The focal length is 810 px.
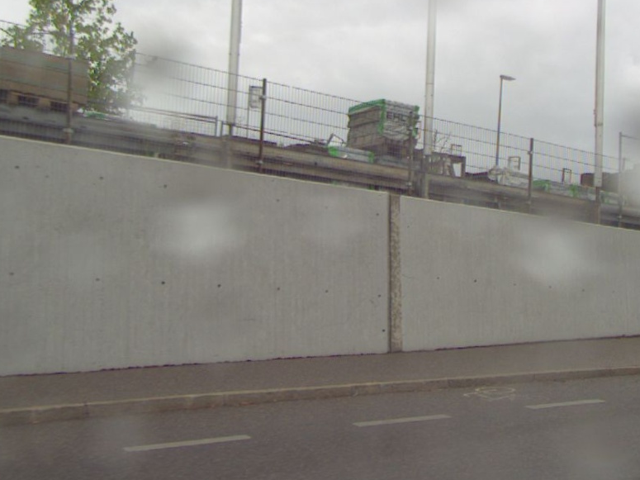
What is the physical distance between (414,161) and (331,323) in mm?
3235

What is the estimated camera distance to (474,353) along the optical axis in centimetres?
1078

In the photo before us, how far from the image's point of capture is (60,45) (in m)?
9.16

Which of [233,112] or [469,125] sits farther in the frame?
[469,125]

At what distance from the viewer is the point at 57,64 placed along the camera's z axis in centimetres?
968

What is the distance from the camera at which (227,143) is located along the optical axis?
34.9ft

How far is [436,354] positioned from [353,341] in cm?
117

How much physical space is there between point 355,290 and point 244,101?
2.81 metres

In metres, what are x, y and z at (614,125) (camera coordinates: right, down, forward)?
(5.58, -2.06, 15.42)

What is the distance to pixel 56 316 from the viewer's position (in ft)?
28.4

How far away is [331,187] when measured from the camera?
35.8 feet

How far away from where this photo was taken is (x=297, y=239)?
1052 centimetres

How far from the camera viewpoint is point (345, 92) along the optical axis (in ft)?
37.1

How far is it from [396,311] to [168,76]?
4334 millimetres

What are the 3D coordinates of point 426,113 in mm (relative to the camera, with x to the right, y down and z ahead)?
(1632, -1853, 12473)

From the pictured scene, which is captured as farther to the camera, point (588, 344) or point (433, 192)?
point (433, 192)

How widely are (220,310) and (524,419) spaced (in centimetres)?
581

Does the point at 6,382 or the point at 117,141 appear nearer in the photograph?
the point at 6,382

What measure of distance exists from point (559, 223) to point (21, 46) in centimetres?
865

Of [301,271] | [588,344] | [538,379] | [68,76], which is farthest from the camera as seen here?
[588,344]

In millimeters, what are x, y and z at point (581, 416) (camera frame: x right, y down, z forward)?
(4395, 2852, 13581)

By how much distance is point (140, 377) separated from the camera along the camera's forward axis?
355 inches

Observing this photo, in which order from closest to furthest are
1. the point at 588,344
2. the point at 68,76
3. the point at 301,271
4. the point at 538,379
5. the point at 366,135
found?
the point at 538,379, the point at 68,76, the point at 301,271, the point at 588,344, the point at 366,135
